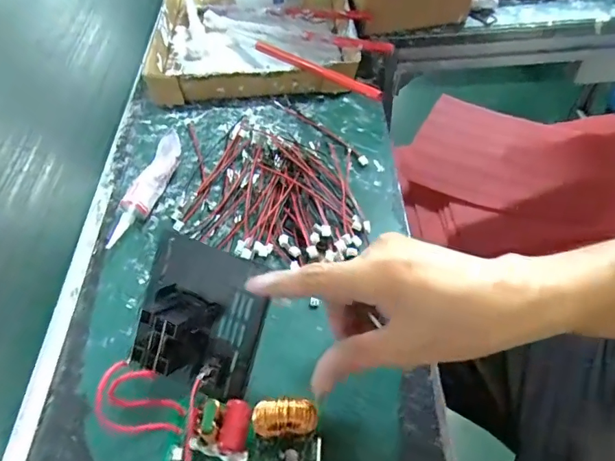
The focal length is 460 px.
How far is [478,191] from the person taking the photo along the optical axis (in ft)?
3.220

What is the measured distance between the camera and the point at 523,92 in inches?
45.97

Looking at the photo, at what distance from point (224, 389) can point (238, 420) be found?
0.030m

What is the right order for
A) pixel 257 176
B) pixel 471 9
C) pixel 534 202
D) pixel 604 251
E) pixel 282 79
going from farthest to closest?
1. pixel 534 202
2. pixel 471 9
3. pixel 282 79
4. pixel 257 176
5. pixel 604 251

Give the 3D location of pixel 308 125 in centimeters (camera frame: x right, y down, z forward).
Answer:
(0.1, -11.3, 48.7)

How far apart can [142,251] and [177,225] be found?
0.037 m

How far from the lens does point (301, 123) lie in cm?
48.9

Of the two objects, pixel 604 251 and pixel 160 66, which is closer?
pixel 604 251

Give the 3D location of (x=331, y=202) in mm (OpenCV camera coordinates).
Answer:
(22, -25, 403)

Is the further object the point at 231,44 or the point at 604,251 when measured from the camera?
the point at 231,44

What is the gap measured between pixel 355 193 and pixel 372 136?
0.084 meters

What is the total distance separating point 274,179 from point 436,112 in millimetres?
852

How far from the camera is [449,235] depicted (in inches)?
39.42

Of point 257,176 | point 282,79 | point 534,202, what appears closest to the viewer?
point 257,176

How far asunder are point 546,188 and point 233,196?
890mm

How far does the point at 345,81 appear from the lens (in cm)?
43.6

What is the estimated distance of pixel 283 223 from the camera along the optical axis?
39.6 centimetres

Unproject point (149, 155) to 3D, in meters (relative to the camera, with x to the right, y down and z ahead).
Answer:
(-0.163, -0.077, 0.469)

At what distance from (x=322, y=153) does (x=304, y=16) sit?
26.3 centimetres

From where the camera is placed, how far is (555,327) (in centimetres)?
25.4

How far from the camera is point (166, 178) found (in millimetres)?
426

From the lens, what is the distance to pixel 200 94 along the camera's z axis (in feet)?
1.691

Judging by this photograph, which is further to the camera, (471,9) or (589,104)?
(589,104)
